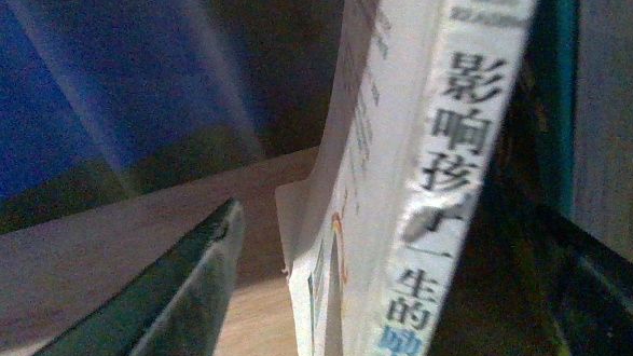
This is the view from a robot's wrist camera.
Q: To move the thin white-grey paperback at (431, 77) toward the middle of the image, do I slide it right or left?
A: left
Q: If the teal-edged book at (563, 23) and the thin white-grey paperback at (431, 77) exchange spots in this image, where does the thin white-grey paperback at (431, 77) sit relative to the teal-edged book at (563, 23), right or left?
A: right
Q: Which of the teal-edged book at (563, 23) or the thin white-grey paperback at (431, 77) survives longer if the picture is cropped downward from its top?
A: the thin white-grey paperback
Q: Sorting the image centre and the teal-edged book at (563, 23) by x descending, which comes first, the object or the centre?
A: the object
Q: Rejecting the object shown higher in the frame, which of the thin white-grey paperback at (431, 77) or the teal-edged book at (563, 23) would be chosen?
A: the thin white-grey paperback
